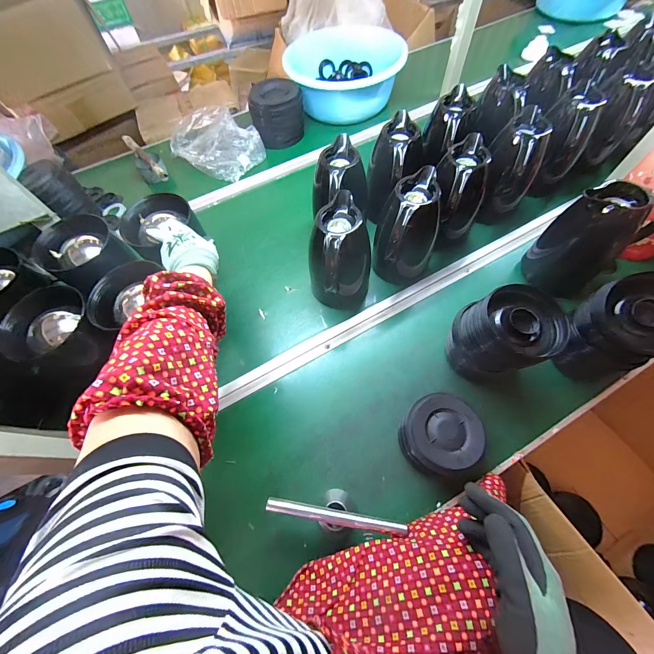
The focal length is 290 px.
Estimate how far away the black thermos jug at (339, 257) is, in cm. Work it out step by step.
Edges: (341, 189), (340, 310)
Actual size ≈ 23.6 cm
Size in pixels = √((341 - 340)² + (310 - 189)²) = 121 px
Depth = focal length × actual size / size in pixels = 290 × 23.6 / 121 = 56.6 cm
